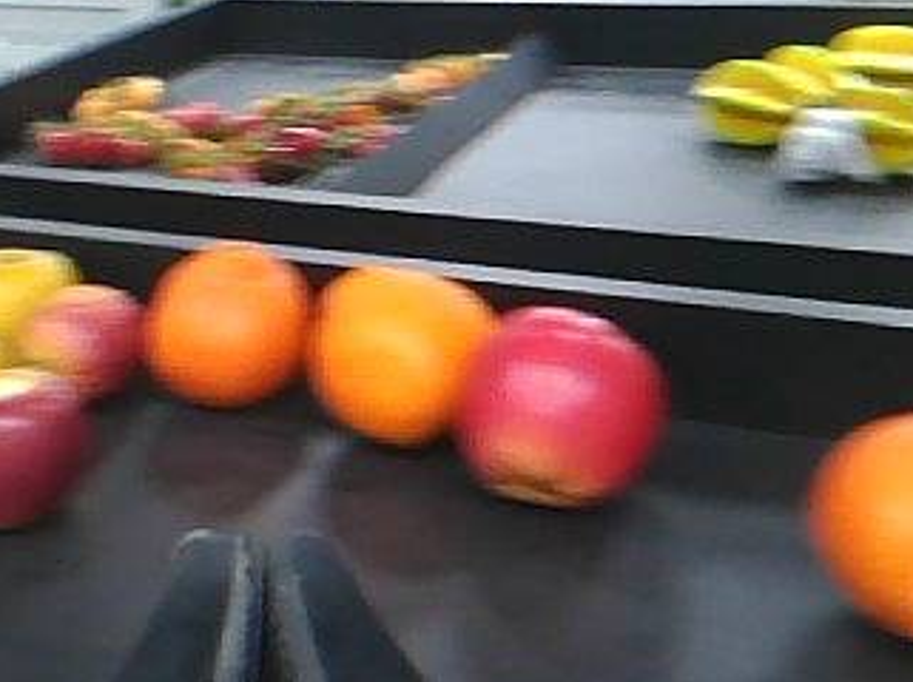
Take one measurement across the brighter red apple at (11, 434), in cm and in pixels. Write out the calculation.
Actual size ~ 7.8 cm
Endpoints: (11, 370), (11, 527)
Apparent size = 527 - 370 = 157 px
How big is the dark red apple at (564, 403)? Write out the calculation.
Actual size ~ 9.3 cm
Endpoints: (532, 501), (594, 315)
Apparent size = sqrt((594 - 532)**2 + (501 - 315)**2) = 196 px
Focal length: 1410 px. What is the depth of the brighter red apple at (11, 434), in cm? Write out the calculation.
Depth = focal length * actual size / apparent size = 1410 * 7.8 / 157 = 70.1 cm
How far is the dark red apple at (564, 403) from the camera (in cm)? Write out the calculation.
Depth = focal length * actual size / apparent size = 1410 * 9.3 / 196 = 66.9 cm
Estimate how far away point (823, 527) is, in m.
0.586
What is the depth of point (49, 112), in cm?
144.3
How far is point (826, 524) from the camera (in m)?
0.576
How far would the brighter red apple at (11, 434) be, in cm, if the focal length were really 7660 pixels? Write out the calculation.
Depth = focal length * actual size / apparent size = 7660 * 7.8 / 157 = 380.6 cm
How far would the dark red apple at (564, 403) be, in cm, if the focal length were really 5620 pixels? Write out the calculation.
Depth = focal length * actual size / apparent size = 5620 * 9.3 / 196 = 266.7 cm
